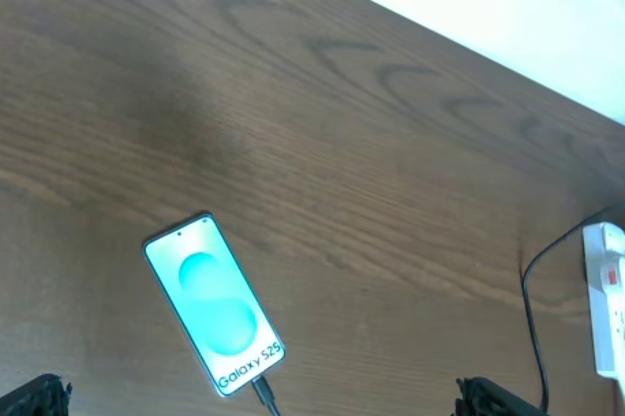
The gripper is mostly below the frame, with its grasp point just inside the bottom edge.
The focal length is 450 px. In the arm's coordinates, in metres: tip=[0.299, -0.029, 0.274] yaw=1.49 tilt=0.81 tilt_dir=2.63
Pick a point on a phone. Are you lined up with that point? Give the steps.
Phone: pixel (238, 345)
Where the gripper would land if lowered straight down: (113, 375)
Error right in the picture ~ 0.099 m
Error up in the picture ~ 0.025 m
Picture right, in the arm's axes = (cos(yaw), sin(yaw)) = (cos(1.49), sin(1.49)) = (0.081, 0.997)
Picture up, in the arm's axes = (-sin(yaw), cos(yaw)) = (-0.997, 0.081)
Move = error right * picture right + error up * picture up = 0.099 * (0.081, 0.997) + 0.025 * (-0.997, 0.081) = (-0.017, 0.101) m
New position = tip + move = (0.299, -0.029) + (-0.017, 0.101) = (0.282, 0.072) m
Length of the move = sqrt((-0.017)**2 + 0.101**2) = 0.102 m
Lined up (within 0.02 m)? 0.102 >= 0.02, so no
